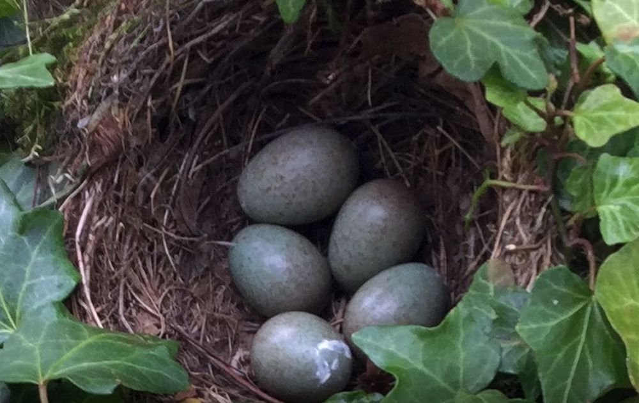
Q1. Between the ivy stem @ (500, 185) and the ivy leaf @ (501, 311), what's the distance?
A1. Approximately 31 millimetres

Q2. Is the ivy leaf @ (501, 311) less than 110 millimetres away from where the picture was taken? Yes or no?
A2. No

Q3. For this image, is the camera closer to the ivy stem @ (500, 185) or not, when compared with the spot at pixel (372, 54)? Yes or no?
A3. Yes

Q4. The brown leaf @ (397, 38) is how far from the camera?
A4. Approximately 273 millimetres

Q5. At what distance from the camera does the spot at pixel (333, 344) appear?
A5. Approximately 275 millimetres

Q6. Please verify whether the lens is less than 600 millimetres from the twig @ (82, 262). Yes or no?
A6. Yes

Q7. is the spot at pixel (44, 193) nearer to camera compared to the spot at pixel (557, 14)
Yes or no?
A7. No

